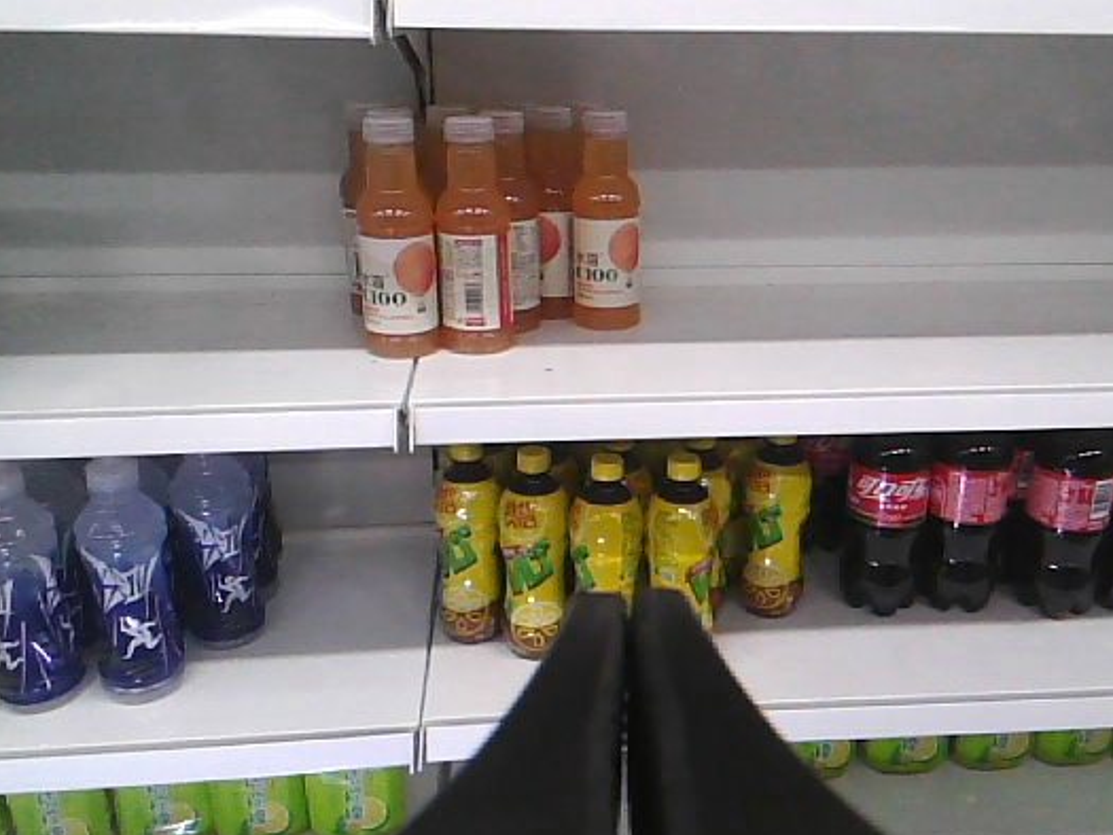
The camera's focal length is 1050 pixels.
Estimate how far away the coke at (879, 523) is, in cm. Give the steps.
True size ≈ 7.2 cm
Endpoints: (846, 520), (920, 527)
Size in pixels = √((920 − 846)² + (527 − 520)²) = 74 px
Distance = focal length × true size ÷ size in pixels = 1050 × 7.2 ÷ 74 = 102.2 cm
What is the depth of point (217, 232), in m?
1.078
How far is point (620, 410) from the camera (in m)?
0.816
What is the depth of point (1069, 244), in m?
1.177
